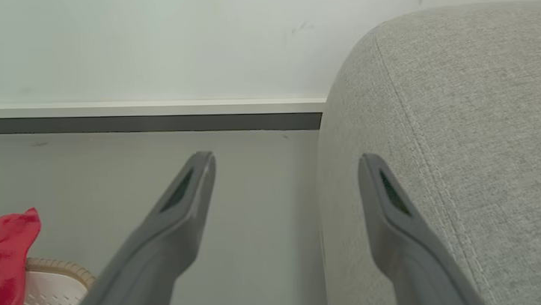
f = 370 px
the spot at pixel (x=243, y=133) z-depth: 728 millimeters.
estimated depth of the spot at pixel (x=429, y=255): 72 millimeters.
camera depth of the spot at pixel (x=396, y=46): 290 millimeters.
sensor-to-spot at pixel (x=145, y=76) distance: 656 millimeters.
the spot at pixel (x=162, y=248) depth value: 80 millimeters.
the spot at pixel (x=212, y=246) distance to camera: 550 millimeters.
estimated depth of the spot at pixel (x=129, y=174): 660 millimeters.
